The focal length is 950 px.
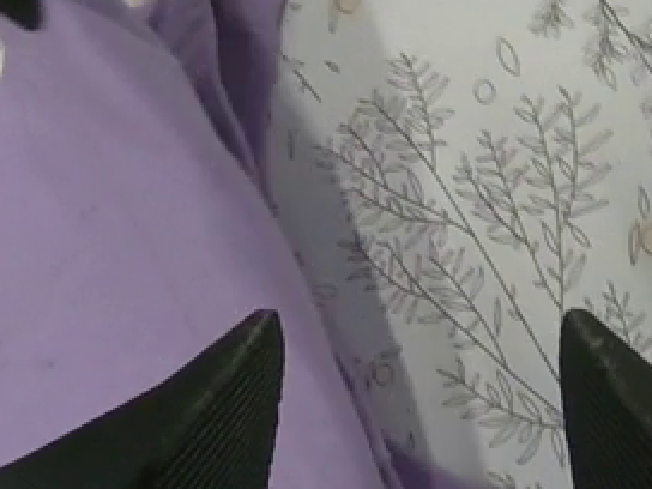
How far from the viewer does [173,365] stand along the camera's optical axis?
0.870ft

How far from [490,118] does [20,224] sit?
0.511 ft

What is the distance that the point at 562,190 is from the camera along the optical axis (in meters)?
0.238

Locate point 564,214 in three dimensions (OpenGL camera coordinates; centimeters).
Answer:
(6.1, 0.8, -23.7)

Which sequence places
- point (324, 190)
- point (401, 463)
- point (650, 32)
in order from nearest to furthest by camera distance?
point (650, 32)
point (401, 463)
point (324, 190)

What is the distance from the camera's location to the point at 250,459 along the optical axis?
0.124 m

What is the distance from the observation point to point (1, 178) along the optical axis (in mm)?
322

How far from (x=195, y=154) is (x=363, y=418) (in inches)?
3.34

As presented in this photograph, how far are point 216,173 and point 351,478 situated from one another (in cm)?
8.2

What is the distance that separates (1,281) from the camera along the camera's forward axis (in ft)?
1.014

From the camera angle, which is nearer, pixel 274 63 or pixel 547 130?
pixel 547 130

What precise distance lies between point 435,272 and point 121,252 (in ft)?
0.304

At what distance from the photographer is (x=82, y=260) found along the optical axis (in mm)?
291

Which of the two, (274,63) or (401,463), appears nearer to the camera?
(401,463)

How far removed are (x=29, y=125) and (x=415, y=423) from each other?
0.162 metres

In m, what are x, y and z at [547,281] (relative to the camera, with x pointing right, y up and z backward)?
(0.057, -0.010, -0.238)

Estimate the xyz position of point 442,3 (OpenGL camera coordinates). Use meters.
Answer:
(0.033, 0.068, -0.263)

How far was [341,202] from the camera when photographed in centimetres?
27.4

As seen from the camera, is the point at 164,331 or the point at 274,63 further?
the point at 274,63

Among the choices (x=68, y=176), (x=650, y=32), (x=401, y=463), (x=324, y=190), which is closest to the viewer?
(x=650, y=32)

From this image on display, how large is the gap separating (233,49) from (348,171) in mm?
57

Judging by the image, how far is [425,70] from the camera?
0.864 ft

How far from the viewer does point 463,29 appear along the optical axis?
25.8 cm
